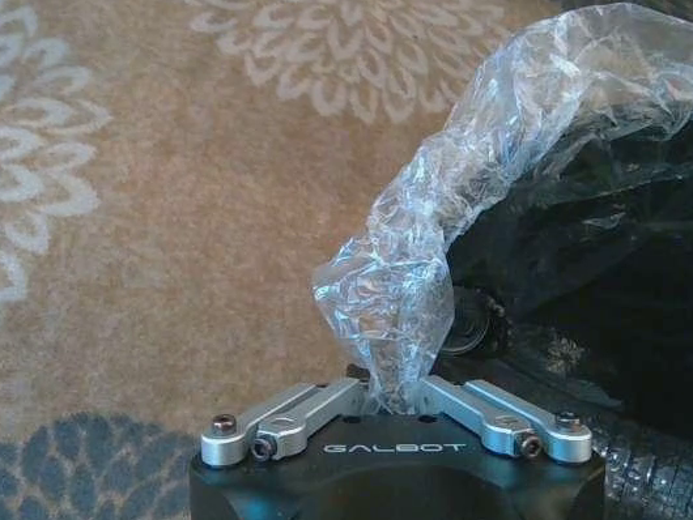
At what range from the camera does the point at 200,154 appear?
52.7cm

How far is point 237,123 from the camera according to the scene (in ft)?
1.810

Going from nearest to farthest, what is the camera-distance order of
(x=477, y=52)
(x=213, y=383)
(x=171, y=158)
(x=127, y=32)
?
(x=213, y=383)
(x=171, y=158)
(x=127, y=32)
(x=477, y=52)

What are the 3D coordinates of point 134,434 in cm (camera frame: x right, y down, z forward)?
(-16.9, 13.9, 41.0)

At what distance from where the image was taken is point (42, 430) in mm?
398

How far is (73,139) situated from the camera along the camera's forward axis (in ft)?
1.650

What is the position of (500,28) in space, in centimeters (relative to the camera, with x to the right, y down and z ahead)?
(21.6, -32.6, 71.3)

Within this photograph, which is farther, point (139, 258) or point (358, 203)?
point (358, 203)

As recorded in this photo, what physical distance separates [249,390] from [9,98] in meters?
0.375

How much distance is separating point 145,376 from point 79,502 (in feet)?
0.328

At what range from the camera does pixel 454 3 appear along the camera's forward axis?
2.338 ft

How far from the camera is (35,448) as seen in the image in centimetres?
39.2

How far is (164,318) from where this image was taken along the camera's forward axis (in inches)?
17.81

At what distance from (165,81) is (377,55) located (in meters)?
0.257

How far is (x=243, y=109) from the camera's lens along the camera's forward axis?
1.844 ft

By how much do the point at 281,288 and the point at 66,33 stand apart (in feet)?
1.216

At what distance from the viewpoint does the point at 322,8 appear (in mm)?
652

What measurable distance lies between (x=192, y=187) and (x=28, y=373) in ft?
0.707

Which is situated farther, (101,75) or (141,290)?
(101,75)

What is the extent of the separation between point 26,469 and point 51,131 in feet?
1.017

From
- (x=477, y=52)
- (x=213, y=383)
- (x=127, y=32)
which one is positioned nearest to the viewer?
(x=213, y=383)

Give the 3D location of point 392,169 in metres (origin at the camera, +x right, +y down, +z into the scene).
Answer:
(0.052, -0.102, 0.574)
